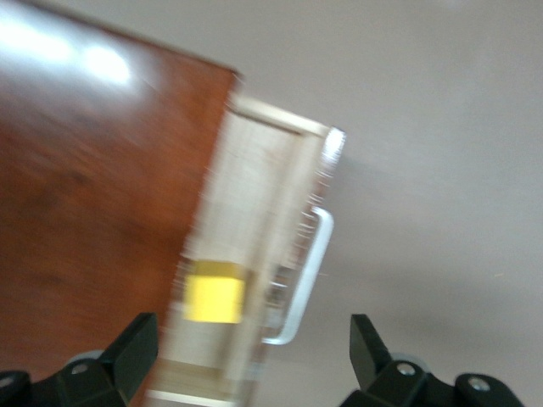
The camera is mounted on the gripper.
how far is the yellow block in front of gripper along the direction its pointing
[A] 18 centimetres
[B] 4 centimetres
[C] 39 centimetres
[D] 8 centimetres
[A]
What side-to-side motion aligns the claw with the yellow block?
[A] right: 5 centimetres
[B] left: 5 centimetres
[B]
